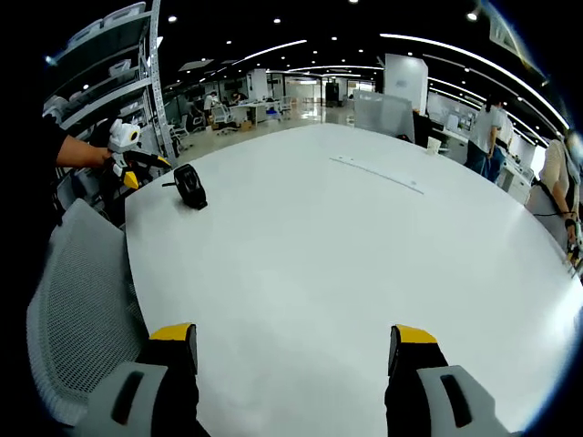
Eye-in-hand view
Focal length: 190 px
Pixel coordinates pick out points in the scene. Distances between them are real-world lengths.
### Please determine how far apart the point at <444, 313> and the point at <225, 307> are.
About 0.270 m.

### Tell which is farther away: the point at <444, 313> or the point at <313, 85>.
The point at <313, 85>.

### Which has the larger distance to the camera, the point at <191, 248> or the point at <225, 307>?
The point at <191, 248>.

